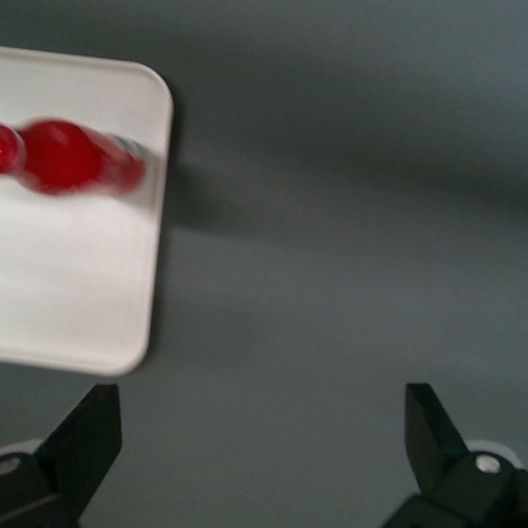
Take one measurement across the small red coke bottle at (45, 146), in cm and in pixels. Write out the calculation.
Physical span ≈ 4.4 cm
Opposite edges: (45, 118), (45, 192)
Span in pixels = 192 − 118 = 74 px
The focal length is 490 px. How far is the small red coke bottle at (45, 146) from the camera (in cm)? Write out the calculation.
Depth = focal length × physical span / span in pixels = 490 × 4.4 / 74 = 29.1 cm
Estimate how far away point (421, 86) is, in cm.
41.2
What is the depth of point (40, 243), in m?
0.423
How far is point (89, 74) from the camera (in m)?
0.414
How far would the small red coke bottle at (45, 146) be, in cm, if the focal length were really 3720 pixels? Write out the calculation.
Depth = focal length × physical span / span in pixels = 3720 × 4.4 / 74 = 221.2 cm
